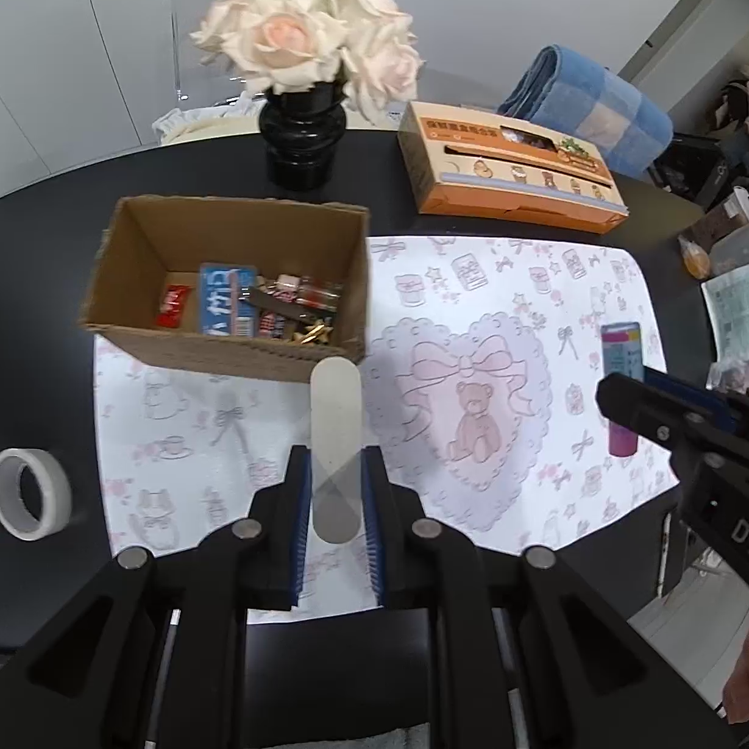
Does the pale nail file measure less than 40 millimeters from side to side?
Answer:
Yes
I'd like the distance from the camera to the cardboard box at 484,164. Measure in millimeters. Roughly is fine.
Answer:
369 millimeters
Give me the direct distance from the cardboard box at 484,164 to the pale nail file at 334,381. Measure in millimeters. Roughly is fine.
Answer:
382 millimeters
